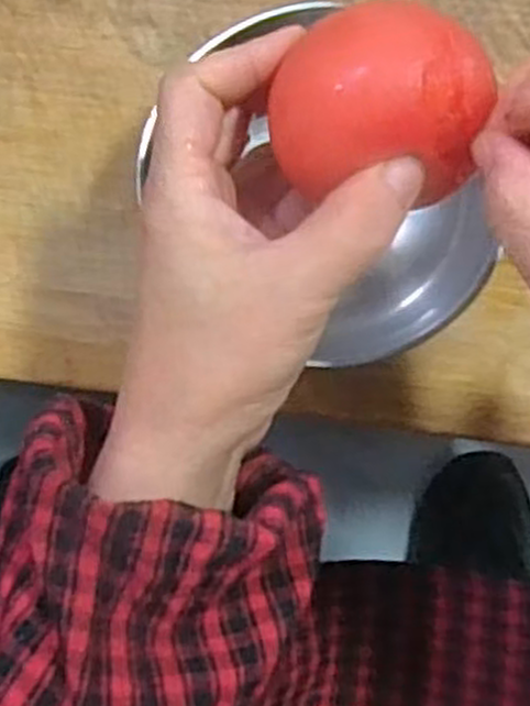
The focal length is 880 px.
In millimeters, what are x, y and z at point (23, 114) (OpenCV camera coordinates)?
(-113, -111, 392)

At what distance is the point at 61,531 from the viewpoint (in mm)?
244

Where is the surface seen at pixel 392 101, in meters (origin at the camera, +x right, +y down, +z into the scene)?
(0.034, -0.069, 0.240)

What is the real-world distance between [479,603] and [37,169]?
0.932 feet

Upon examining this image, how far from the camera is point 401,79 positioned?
238 millimetres

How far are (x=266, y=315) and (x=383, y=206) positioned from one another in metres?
0.045

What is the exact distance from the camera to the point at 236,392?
25.1 centimetres

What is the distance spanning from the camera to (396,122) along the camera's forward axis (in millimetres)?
243

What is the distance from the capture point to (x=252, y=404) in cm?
25.5

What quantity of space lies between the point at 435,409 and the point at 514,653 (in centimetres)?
11.5

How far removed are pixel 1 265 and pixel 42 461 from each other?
0.168m

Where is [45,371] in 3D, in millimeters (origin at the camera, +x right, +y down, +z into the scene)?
(-98, 7, 386)

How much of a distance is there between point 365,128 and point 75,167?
18.8 centimetres

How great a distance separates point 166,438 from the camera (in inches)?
10.00

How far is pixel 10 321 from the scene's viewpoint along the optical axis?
38.5 centimetres

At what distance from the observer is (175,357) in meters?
0.251

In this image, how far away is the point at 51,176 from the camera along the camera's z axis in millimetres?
390
